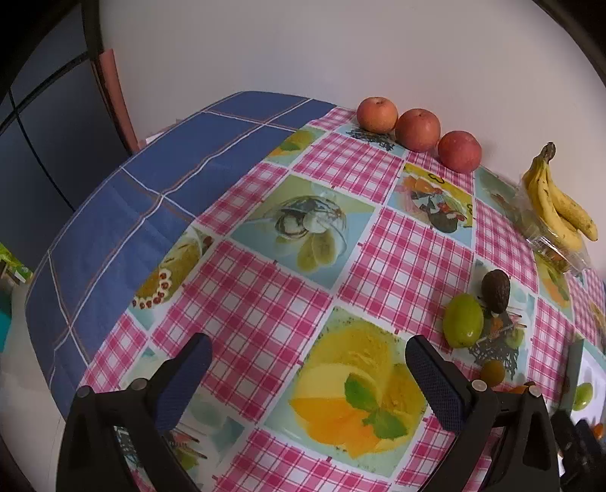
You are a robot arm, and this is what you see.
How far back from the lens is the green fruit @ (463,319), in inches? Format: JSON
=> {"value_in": 6.1}
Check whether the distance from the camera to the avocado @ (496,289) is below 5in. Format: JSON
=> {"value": false}
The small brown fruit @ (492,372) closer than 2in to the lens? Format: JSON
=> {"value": false}
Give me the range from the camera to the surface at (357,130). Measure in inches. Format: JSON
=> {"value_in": 13.6}
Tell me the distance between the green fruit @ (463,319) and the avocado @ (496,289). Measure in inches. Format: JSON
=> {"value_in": 2.6}
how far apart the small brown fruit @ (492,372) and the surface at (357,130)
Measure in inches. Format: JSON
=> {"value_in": 15.5}
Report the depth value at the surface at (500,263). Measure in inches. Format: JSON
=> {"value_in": 8.3}
